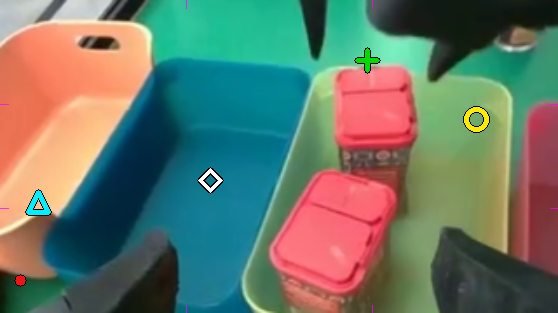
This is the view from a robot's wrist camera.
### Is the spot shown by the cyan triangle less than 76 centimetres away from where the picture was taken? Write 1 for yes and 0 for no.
1

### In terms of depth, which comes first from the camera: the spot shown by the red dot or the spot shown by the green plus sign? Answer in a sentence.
Between the spot shown by the green plus sign and the spot shown by the red dot, the nearer to the camera turns out to be the spot shown by the red dot.

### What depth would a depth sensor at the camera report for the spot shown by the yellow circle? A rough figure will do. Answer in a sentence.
The z-distance from the camera to the spot shown by the yellow circle is 36 centimetres.

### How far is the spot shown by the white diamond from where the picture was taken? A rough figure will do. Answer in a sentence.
Relative to the camera, the spot shown by the white diamond sits at a depth of 40 centimetres.

